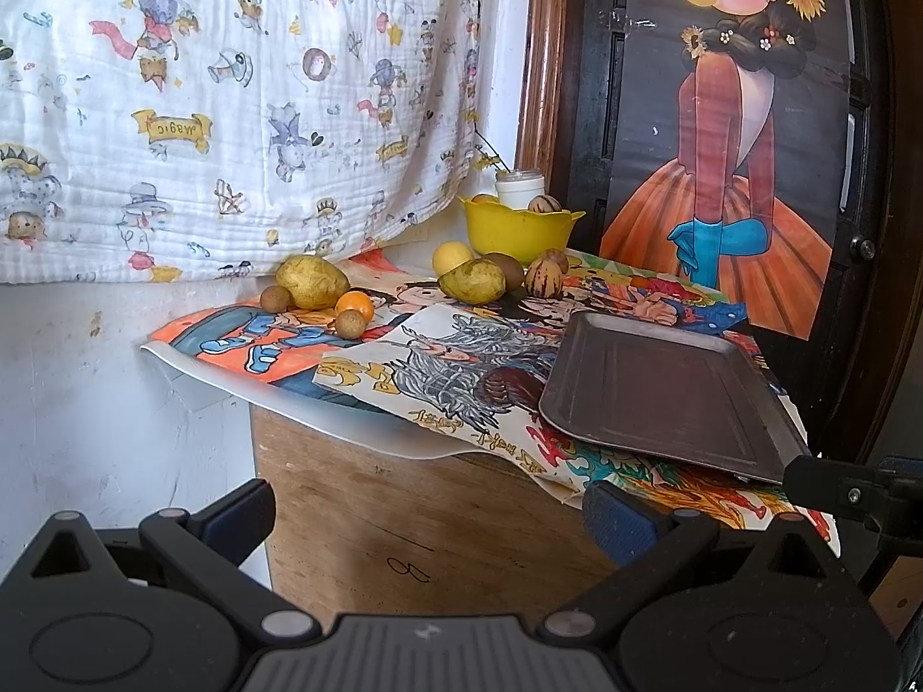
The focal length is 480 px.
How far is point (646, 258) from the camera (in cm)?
103.8
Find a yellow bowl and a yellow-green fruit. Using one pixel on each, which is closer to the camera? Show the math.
Yellow bowl: at (520, 233), depth ≈ 72.2 cm
Yellow-green fruit: at (314, 283), depth ≈ 43.9 cm
Compare the depths: 43.9 < 72.2
Closer to the camera: yellow-green fruit
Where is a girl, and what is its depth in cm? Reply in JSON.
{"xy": [701, 222], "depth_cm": 95.4}
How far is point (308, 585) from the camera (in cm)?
56.0
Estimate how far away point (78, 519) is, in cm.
7.8
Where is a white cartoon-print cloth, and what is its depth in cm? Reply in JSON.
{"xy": [159, 99], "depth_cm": 26.4}
